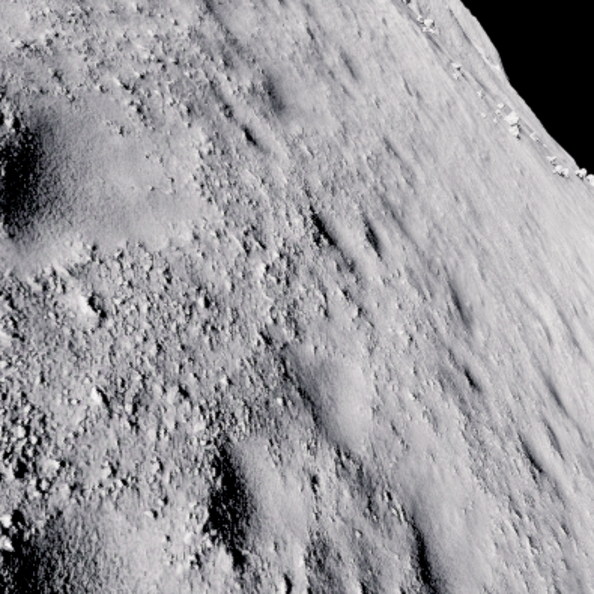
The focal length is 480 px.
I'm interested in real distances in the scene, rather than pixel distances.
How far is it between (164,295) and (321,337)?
1575 millimetres

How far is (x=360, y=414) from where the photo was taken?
438cm

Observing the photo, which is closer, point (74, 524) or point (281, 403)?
point (74, 524)

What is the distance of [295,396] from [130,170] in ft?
7.26

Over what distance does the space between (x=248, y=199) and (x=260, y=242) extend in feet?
1.78

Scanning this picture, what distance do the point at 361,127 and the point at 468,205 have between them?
3522 mm

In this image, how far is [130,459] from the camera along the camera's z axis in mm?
2832

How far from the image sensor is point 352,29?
11688 mm

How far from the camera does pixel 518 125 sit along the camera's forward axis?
1990cm

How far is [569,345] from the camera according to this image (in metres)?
9.75

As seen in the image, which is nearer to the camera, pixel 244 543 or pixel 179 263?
pixel 244 543

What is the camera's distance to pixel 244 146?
537 centimetres

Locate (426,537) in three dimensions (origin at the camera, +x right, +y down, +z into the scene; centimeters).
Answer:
(112, 202, 414)

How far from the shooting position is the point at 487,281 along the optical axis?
8610mm

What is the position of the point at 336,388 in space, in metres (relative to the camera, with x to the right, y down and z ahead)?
(0.37, 0.80, 4.33)

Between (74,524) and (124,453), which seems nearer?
(74,524)

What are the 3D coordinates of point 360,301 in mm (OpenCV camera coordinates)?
(731, 36, 5347)

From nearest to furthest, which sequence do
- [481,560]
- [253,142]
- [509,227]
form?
[481,560]
[253,142]
[509,227]

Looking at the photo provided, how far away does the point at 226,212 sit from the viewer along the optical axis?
4543 millimetres

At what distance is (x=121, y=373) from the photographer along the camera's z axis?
3.04m

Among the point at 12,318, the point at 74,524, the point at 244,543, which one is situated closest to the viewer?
the point at 74,524

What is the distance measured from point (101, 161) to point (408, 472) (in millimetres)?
3654

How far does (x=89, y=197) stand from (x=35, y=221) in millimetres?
469
